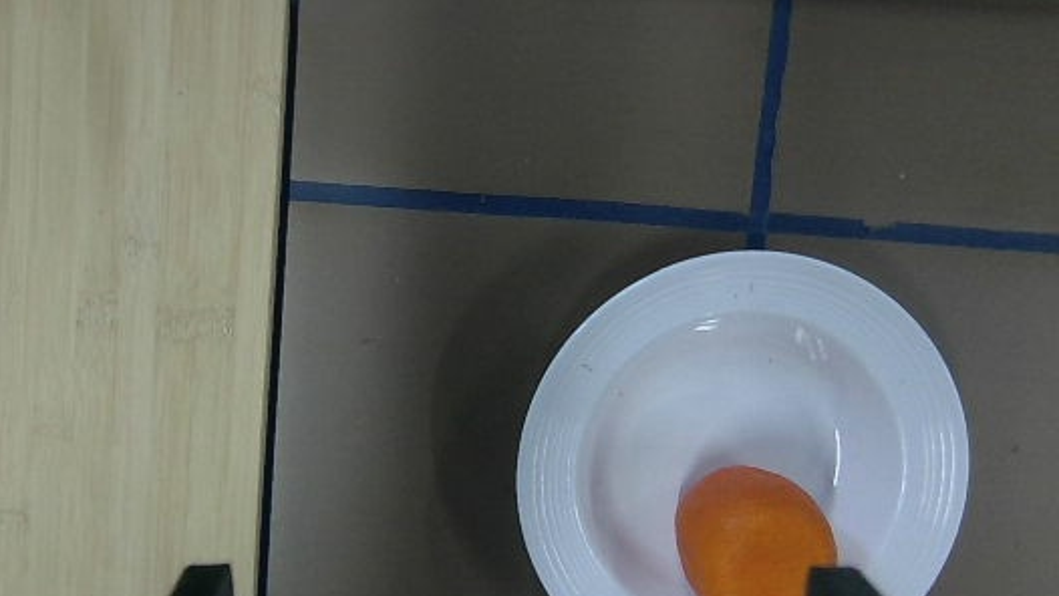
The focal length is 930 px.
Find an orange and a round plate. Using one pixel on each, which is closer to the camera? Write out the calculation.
Orange: at (751, 534), depth ~ 42.5 cm
Round plate: at (770, 359), depth ~ 47.3 cm
Compare the depths: 42.5 < 47.3
Closer: orange
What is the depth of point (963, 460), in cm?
46.1
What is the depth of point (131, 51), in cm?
44.6
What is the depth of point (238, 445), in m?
0.47
